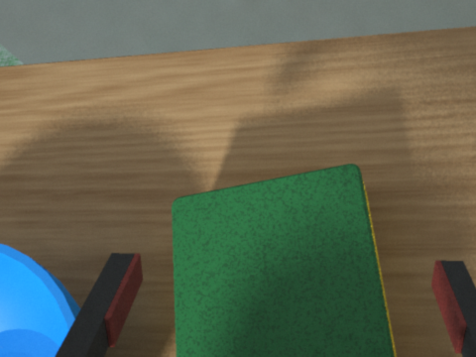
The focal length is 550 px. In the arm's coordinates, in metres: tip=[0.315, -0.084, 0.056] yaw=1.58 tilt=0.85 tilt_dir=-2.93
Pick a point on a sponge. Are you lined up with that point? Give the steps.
Sponge: pixel (280, 270)
Going straight down, the gripper lands at: (302, 282)
Offset right in the picture ≈ -0.008 m
Offset up in the picture ≈ 0.004 m
Picture right, in the arm's axes = (cos(yaw), sin(yaw)) = (cos(1.58), sin(1.58)) = (-0.009, 1.000)
Picture up, in the arm's axes = (-sin(yaw), cos(yaw)) = (-1.000, -0.009)
Move = offset right × picture right + offset up × picture up = -0.008 × (-0.009, 1.000) + 0.004 × (-1.000, -0.009) = (-0.004, -0.008) m
Target = tip + move = (0.315, -0.084) + (-0.004, -0.008) = (0.311, -0.092) m
Length of the move = √((-0.004)² + (-0.008)²) = 0.009 m
Lined up (within 0.02 m)? 0.009 < 0.02, so yes
